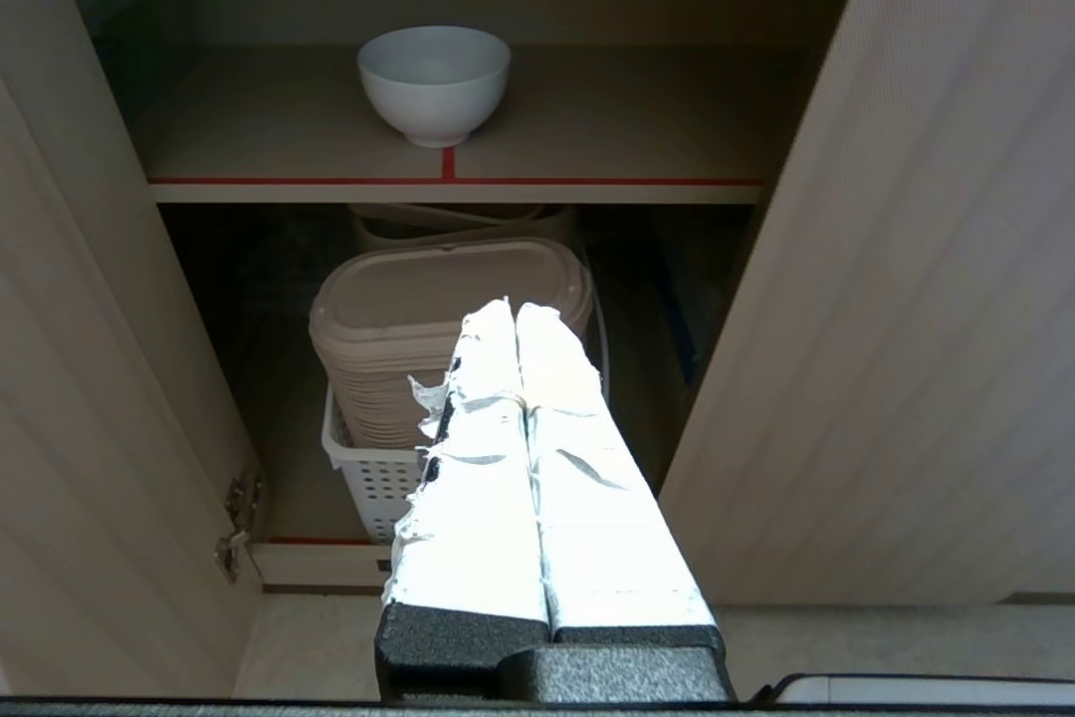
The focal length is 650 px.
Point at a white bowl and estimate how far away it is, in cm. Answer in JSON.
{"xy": [434, 68], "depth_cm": 53.9}
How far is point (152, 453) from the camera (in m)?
0.487
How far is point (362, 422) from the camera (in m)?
0.584
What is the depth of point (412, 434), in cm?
58.4
